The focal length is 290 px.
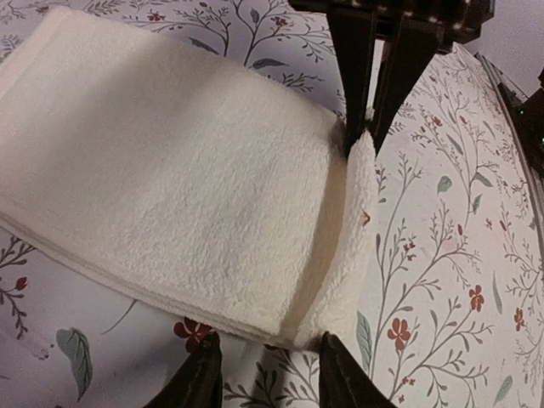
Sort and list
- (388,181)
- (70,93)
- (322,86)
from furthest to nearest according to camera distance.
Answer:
(322,86) → (388,181) → (70,93)

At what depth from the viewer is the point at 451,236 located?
16.3 centimetres

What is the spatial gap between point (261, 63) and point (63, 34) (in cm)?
13.2

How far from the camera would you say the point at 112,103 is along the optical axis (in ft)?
0.386

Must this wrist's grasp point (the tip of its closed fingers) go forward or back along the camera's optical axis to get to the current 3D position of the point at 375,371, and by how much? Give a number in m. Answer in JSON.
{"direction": "forward", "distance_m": 0.018}

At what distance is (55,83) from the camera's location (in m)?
0.111

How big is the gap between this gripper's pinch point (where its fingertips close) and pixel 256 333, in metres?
0.008

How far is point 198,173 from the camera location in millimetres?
117

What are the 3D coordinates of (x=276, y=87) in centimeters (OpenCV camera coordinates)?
(0.4, -6.4, 15.6)

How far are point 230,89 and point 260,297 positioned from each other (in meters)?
0.104

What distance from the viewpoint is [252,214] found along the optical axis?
0.381ft

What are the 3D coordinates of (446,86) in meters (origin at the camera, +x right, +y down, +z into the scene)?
(0.202, -0.130, 0.271)

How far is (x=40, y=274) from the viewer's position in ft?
0.296

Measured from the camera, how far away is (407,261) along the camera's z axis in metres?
0.144

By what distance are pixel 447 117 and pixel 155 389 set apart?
0.981ft

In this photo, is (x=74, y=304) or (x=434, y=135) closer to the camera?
(x=74, y=304)

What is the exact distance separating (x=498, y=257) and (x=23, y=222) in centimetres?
28.7

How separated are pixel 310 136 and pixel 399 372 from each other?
128mm

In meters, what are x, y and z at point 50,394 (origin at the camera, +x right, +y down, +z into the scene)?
(-0.083, 0.074, 0.070)

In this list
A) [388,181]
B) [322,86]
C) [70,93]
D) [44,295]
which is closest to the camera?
[44,295]

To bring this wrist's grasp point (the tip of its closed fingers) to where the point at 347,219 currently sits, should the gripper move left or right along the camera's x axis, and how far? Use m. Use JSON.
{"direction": "right", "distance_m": 0.033}

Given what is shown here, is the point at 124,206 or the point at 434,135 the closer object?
the point at 124,206

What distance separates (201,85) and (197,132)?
0.102 ft

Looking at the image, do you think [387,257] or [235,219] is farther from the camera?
[387,257]

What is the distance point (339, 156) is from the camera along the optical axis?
0.486 feet

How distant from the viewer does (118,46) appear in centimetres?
13.1

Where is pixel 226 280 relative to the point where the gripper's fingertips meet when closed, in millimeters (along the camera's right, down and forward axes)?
(-16, -23, 6)
